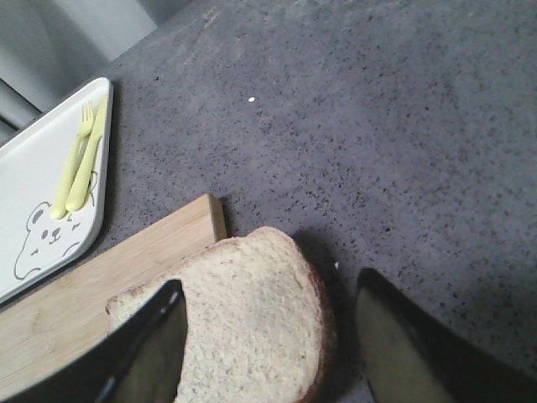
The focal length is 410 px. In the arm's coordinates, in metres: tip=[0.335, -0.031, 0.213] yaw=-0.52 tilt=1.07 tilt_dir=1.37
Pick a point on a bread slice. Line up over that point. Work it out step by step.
Bread slice: at (262, 335)
Spot straight below the gripper: (394, 377)
Offset right in the picture ≈ -0.052 m
Offset up in the picture ≈ 0.020 m
Picture right, in the arm's axes = (cos(yaw), sin(yaw)) = (cos(-0.52), sin(-0.52)) = (0.868, -0.497)
Picture up, in the arm's axes = (-sin(yaw), cos(yaw)) = (0.497, 0.868)
Move = offset right · picture right + offset up · picture up = -0.052 · (0.868, -0.497) + 0.020 · (0.497, 0.868) = (-0.035, 0.043) m
New position = tip + move = (0.335, -0.031) + (-0.035, 0.043) = (0.300, 0.012) m
Distance to move = √((-0.035)² + 0.043²) = 0.055 m
Lined up before moving (within 0.02 m)? 0.055 ≥ 0.02, so no
